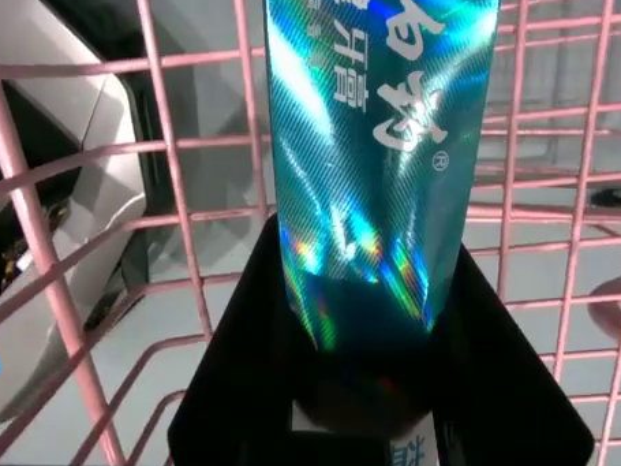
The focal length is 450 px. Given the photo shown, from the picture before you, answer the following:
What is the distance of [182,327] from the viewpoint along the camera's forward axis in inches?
34.65

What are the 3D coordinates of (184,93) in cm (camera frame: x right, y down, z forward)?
(-21.4, -23.2, 75.6)

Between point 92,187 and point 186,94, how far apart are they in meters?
0.274

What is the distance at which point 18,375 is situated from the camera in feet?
2.180

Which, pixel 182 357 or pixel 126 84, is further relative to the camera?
pixel 182 357

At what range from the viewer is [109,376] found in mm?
927

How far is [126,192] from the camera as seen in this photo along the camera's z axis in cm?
55.7

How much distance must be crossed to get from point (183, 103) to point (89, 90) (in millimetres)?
255

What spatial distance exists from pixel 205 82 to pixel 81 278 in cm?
37.1

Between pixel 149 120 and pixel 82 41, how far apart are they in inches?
4.25

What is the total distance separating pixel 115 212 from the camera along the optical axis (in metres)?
0.566

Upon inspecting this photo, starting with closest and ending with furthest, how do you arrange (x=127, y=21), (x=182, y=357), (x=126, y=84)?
(x=126, y=84) < (x=127, y=21) < (x=182, y=357)

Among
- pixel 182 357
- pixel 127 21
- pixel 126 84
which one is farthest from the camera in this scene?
pixel 182 357

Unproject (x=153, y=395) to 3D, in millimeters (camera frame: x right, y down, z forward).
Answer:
(-335, 346, 941)

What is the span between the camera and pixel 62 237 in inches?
22.87

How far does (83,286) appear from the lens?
0.625 meters

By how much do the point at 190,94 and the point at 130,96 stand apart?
0.830ft

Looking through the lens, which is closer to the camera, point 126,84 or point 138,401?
point 126,84

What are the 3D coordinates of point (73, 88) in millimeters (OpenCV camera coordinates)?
(-271, -164, 510)

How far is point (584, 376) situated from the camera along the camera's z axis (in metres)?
0.884

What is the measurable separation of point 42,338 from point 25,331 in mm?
27

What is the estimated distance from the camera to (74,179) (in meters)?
0.567
